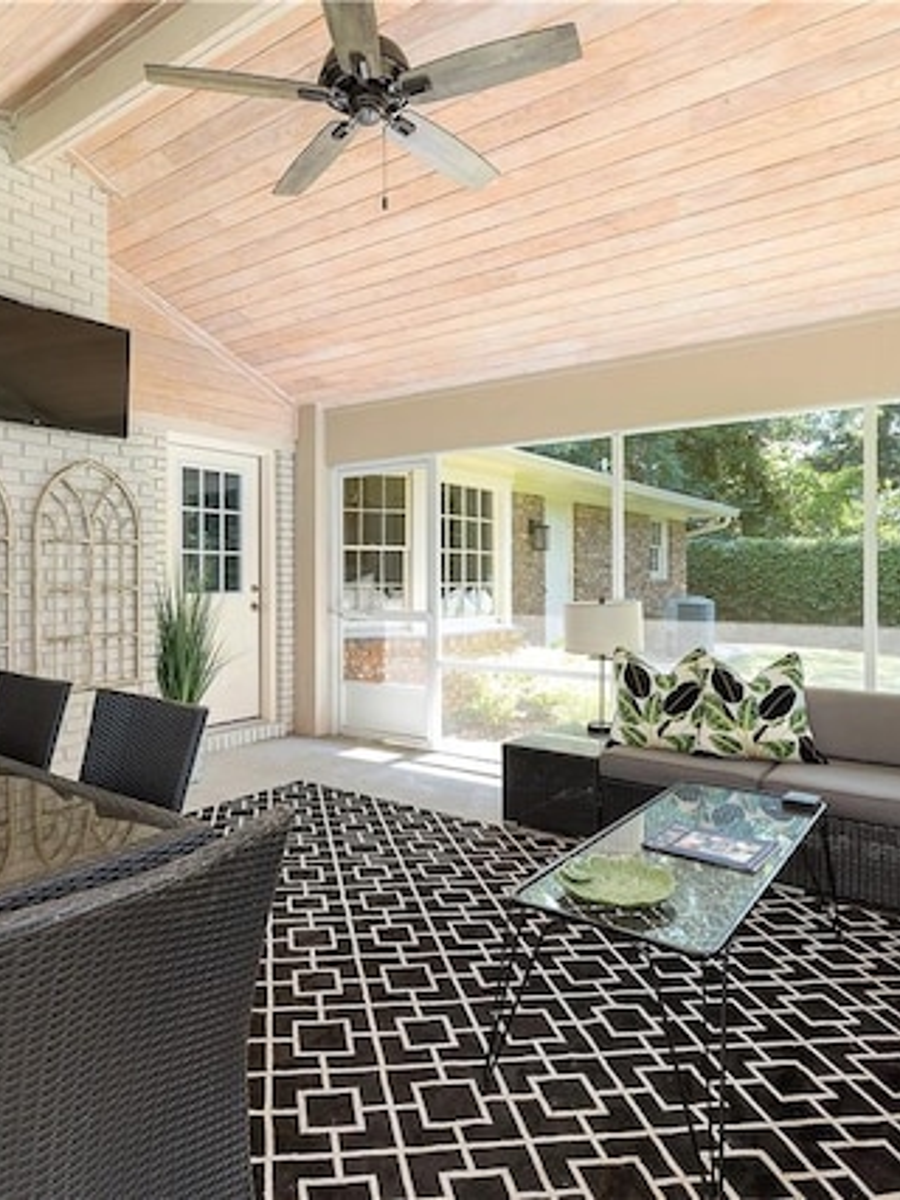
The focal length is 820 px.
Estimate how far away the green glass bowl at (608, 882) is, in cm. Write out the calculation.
Endpoints: (558, 881), (675, 881)
Real span ≈ 31.2 cm
Span in pixels = 675 − 558 = 117 px
Depth = focal length × real span ÷ span in pixels = 820 × 31.2 ÷ 117 = 218.7 cm
